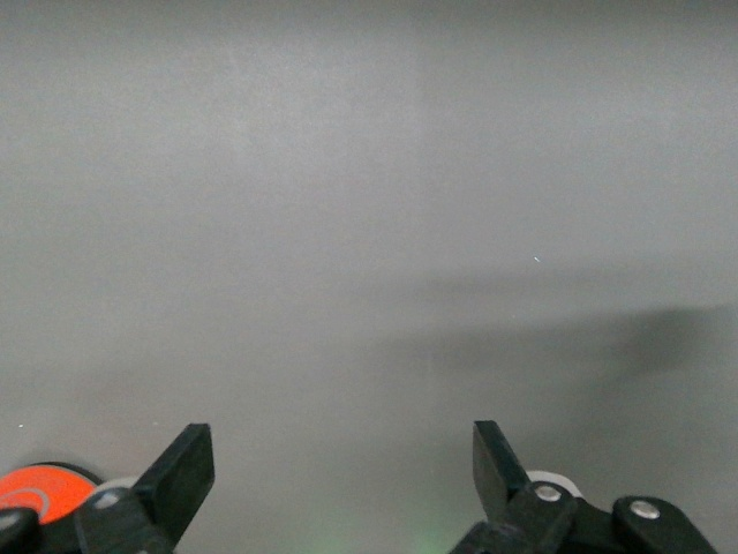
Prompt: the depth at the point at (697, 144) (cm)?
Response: 52.0 centimetres

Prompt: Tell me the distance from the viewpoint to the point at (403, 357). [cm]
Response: 58.0 centimetres

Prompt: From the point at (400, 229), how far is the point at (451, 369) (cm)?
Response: 19.6 centimetres

